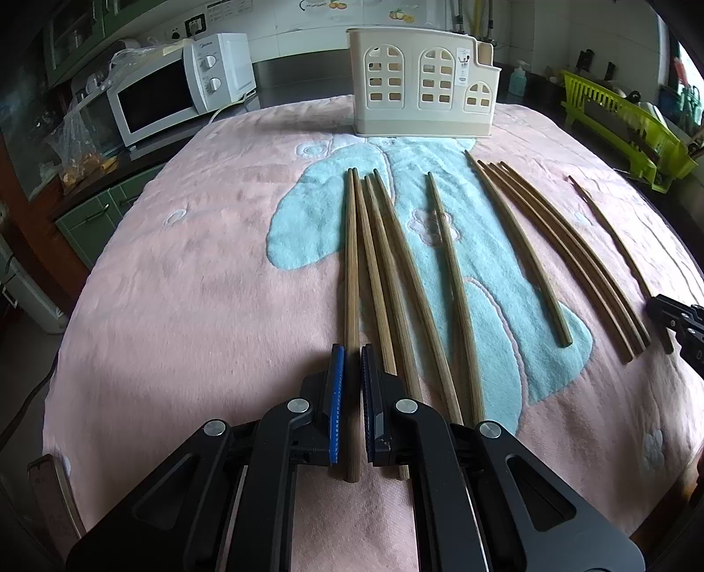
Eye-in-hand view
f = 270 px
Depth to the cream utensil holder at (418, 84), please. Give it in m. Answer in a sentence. The estimated depth of the cream utensil holder at (418, 84) from the camera is 0.245 m.
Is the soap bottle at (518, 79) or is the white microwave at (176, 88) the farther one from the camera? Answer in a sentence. Between the soap bottle at (518, 79) and the white microwave at (176, 88), the more distant from the lens is the soap bottle.
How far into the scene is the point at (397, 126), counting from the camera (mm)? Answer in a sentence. Relative to the camera, the point at (397, 126) sits at a depth of 290 mm.
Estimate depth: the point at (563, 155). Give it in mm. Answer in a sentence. The camera sees the point at (563, 155) at a depth of 289 mm.
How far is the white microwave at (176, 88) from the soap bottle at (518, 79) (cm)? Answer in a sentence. A straight line from the white microwave at (176, 88) to the soap bottle at (518, 79) would be 119.2 cm long.
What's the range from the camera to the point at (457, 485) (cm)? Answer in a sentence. Looking through the camera, the point at (457, 485) is about 4.6 cm away.
